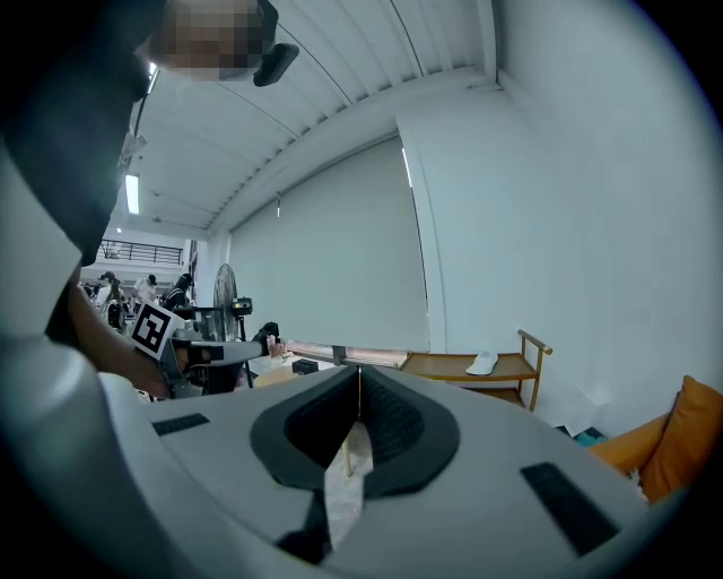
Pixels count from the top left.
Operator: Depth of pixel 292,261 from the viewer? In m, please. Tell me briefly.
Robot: It's about 1.85 metres away.
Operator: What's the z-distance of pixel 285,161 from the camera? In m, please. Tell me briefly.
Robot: The depth is 1.62 metres.
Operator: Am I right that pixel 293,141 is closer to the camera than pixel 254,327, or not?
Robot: yes
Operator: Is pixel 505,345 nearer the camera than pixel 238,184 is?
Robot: yes
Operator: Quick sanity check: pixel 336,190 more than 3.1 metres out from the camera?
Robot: no
